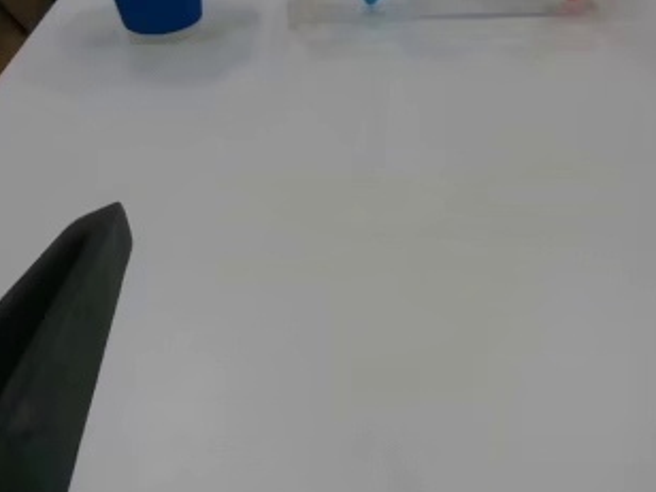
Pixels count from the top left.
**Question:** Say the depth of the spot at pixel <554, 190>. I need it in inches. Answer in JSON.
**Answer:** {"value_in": 14.1}

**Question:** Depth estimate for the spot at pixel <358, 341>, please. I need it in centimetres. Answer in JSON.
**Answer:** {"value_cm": 29.0}

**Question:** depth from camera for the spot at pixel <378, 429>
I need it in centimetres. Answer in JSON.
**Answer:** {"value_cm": 25.8}

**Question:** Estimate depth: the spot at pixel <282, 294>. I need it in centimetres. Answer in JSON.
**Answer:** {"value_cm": 31.2}

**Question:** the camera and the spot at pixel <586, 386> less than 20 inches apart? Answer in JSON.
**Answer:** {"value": true}

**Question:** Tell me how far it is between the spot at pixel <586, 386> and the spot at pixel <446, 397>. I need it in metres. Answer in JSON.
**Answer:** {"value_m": 0.056}

